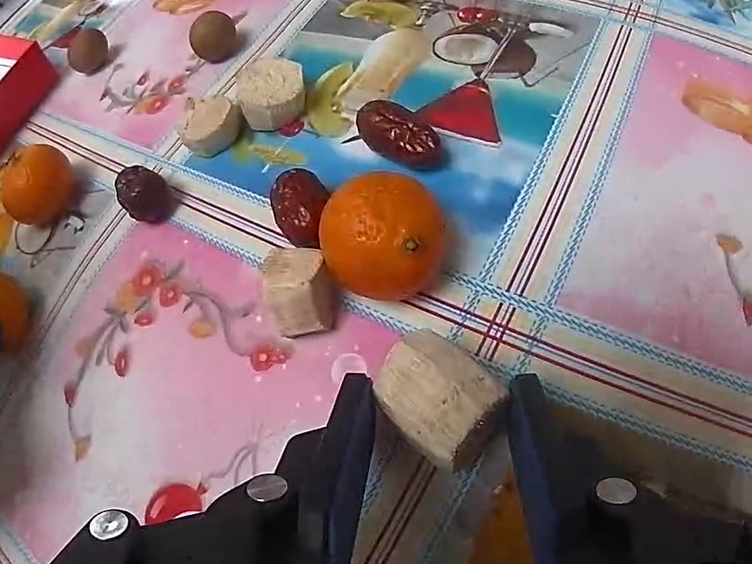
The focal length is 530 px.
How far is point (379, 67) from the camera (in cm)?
19.8
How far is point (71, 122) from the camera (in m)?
0.219
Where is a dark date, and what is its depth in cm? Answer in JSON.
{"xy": [388, 126], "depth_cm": 16.2}
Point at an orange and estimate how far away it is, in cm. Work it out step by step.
Position in the image: (384, 227)
Endpoints: (382, 172), (382, 299)
Apparent span = 299 - 172 = 127 px
Physical span ≈ 3.2 cm
Distance = focal length × physical span / apparent span = 530 × 3.2 / 127 = 13.4 cm
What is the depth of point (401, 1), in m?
0.220
